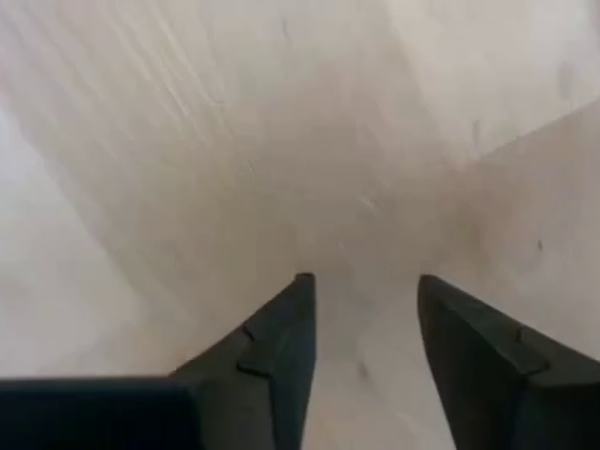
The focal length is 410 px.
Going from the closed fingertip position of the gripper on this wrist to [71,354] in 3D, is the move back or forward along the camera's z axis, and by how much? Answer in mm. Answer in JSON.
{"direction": "forward", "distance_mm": 19}

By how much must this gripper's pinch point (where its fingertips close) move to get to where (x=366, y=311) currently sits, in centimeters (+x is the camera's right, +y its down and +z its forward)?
(-0.1, 0.7, 0.9)

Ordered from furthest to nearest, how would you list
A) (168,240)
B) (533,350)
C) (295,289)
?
1. (168,240)
2. (295,289)
3. (533,350)

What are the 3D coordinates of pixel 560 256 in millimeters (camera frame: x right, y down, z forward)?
(74, 9, 109)

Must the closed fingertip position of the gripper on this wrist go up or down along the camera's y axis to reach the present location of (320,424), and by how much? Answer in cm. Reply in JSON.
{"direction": "down", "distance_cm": 4.4}

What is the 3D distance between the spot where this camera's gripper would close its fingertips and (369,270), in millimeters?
8

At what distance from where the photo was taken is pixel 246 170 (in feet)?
0.362

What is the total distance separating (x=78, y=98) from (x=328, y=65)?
65mm

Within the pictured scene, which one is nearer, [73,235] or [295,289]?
[295,289]

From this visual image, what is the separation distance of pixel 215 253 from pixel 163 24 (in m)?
0.060

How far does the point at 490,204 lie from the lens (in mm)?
107

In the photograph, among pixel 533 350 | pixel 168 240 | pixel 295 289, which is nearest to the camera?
pixel 533 350

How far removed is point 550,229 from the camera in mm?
108

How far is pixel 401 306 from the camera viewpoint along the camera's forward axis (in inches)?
4.56

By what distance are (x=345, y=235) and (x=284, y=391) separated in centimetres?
5.4

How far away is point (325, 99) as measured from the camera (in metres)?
0.105

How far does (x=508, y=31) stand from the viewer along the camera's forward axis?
0.098 metres

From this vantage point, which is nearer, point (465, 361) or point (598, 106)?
point (465, 361)

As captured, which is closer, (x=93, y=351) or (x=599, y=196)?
(x=599, y=196)

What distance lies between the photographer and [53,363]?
0.128 metres

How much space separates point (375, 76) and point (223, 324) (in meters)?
0.081

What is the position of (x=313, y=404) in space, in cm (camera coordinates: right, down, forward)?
(0.4, 5.5, 12.5)

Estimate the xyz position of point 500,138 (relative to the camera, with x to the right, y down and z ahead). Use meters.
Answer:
(0.053, -0.023, 0.103)

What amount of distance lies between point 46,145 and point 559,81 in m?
0.135

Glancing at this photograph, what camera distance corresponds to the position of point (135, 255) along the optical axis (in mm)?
118

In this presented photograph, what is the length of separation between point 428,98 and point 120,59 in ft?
0.258

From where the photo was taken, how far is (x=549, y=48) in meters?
0.098
